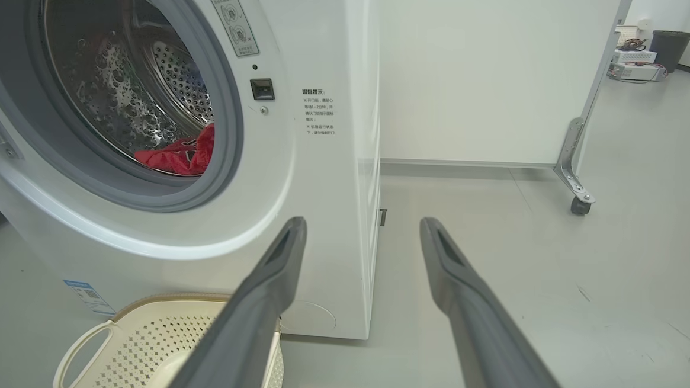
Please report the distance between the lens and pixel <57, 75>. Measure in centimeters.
41.3 cm
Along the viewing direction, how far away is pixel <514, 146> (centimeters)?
88.2 cm
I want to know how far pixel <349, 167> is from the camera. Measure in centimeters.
31.8 cm
